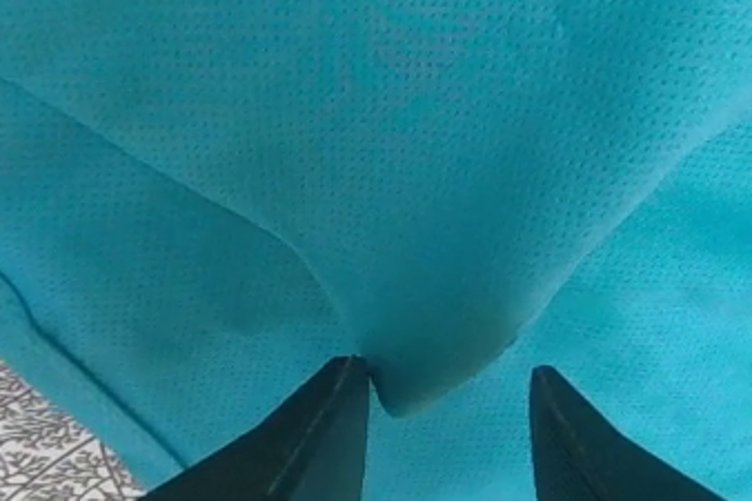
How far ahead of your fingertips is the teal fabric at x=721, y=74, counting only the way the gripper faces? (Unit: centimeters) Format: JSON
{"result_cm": 1.6}
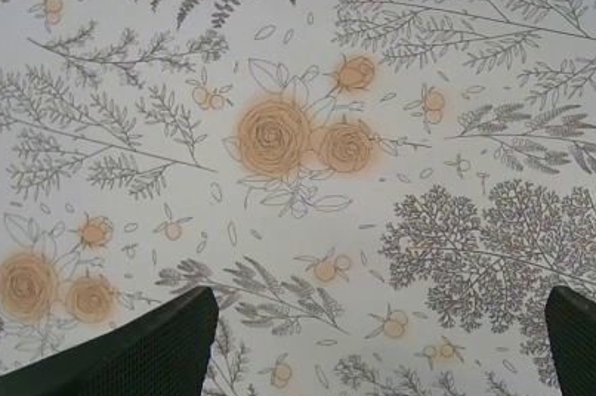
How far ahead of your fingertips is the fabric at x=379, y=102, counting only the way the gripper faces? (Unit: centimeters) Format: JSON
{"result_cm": 16.6}
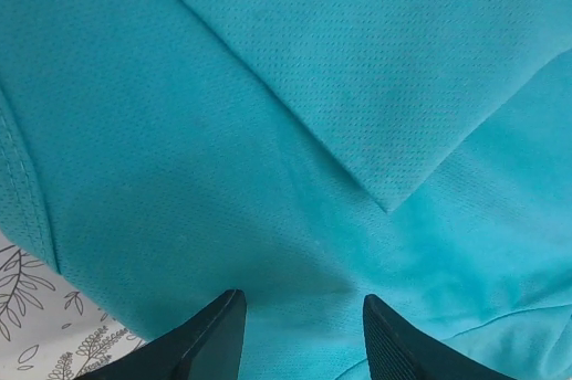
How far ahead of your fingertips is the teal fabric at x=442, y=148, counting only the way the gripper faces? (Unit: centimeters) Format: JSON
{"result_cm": 2.7}
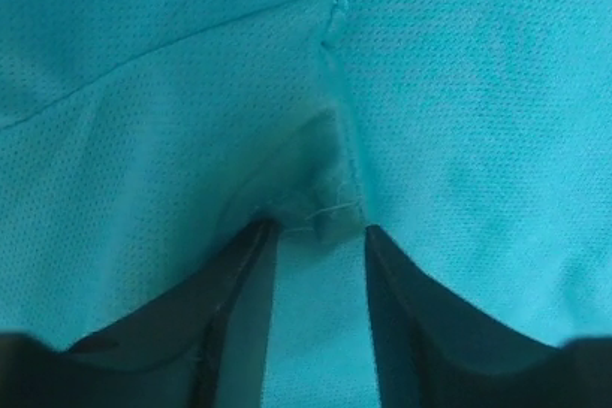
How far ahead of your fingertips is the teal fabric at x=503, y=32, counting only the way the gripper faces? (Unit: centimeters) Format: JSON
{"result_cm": 2.4}
